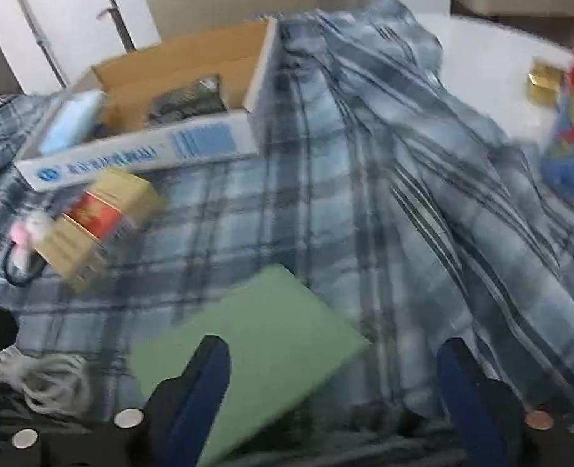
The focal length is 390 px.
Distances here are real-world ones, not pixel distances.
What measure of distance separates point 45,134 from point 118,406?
0.979 ft

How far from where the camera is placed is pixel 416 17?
416 mm

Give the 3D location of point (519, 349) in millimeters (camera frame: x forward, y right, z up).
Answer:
(144, 103, -52)

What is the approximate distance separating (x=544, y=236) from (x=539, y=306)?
0.163 ft

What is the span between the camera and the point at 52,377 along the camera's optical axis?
7.45 inches

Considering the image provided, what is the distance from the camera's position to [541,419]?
0.062m

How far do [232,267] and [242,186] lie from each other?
6.7 cm

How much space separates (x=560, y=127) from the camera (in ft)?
0.587

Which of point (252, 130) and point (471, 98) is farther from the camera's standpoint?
point (471, 98)

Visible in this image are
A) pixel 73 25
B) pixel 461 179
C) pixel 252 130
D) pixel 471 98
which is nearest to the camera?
pixel 461 179

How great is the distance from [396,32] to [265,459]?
1.118ft

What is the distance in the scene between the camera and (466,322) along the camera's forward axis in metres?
0.154

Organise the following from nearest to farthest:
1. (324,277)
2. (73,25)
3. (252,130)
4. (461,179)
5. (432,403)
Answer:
(432,403), (461,179), (324,277), (252,130), (73,25)

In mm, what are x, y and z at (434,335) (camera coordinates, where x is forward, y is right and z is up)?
(161, 66, -46)

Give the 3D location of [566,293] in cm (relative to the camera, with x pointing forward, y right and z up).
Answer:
(13.9, 12.5, -2.7)

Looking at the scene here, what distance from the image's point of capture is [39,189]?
0.320 meters

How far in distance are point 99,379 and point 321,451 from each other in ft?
0.473

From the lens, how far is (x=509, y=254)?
15.3cm

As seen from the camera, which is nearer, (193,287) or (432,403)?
(432,403)

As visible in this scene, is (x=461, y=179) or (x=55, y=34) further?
(x=55, y=34)

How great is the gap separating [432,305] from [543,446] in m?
0.114

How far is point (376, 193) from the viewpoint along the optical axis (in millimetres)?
232

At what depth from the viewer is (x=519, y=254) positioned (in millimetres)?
150
